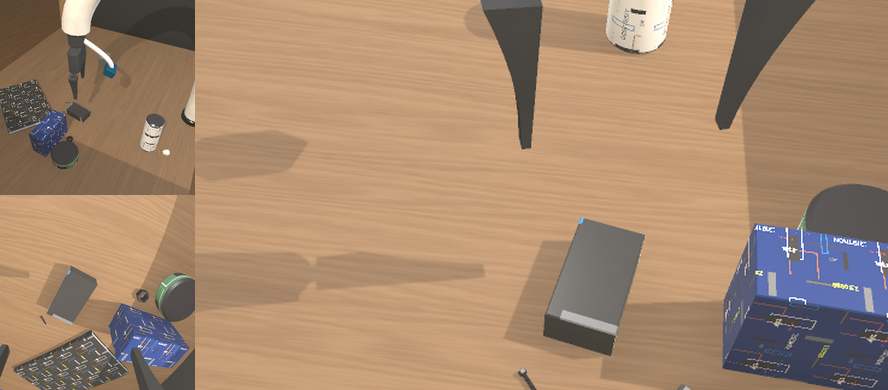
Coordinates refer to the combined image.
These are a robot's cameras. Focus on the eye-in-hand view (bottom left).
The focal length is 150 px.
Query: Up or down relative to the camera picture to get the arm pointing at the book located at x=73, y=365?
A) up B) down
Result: B)
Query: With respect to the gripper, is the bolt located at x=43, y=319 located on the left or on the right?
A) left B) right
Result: A)
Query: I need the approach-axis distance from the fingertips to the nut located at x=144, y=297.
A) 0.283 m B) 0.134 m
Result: B)
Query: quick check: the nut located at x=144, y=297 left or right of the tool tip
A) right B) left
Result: A)
